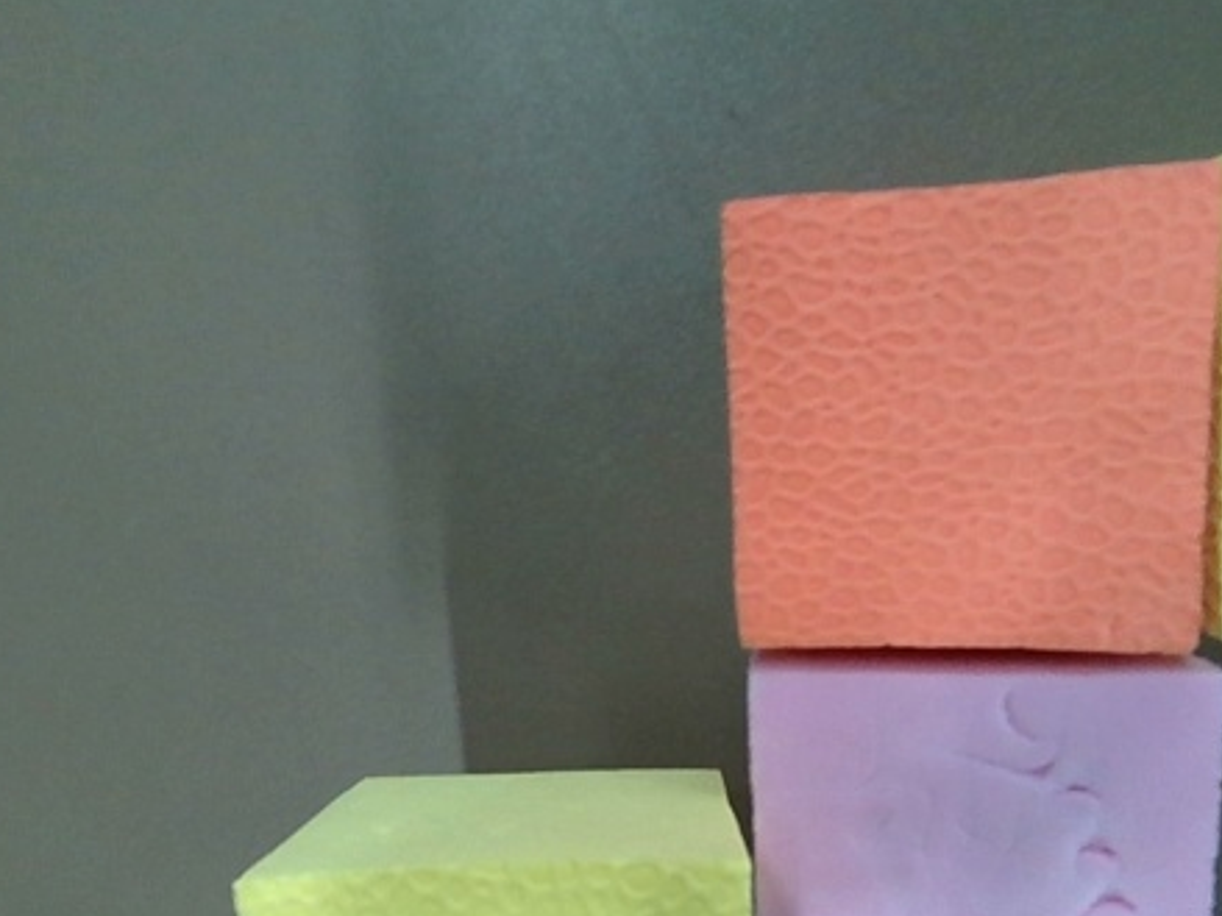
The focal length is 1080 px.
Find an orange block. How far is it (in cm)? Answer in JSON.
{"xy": [972, 363], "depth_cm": 13.7}
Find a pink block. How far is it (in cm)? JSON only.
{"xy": [986, 833], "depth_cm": 15.0}
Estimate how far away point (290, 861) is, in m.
0.126
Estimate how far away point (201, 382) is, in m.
0.222
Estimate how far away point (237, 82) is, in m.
0.209
